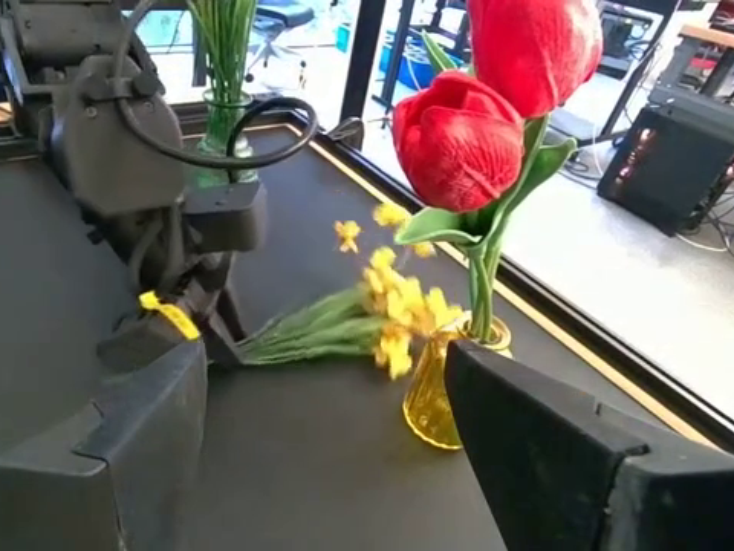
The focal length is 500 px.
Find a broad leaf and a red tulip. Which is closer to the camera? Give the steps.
Broad leaf: pixel (433, 224), depth ≈ 19.1 cm
Red tulip: pixel (457, 124), depth ≈ 12.6 cm
Depths: 12.6 < 19.1
Answer: red tulip
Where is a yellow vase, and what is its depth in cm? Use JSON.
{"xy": [427, 410], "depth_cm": 35.5}
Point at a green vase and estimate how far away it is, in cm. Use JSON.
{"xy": [227, 112], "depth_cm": 49.7}
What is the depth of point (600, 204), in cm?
278.2
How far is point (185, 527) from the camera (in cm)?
29.7
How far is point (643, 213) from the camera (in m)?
2.686
